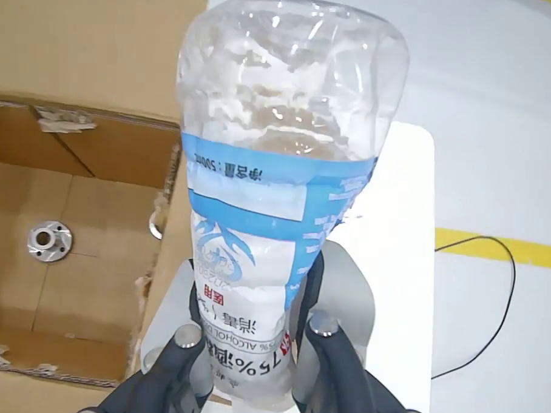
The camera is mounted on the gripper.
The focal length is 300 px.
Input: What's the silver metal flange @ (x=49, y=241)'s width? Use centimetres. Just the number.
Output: 5.5
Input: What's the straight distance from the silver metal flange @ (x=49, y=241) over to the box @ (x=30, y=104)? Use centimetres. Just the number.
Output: 18.7
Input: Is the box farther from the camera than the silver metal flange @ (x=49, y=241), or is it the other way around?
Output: silver metal flange
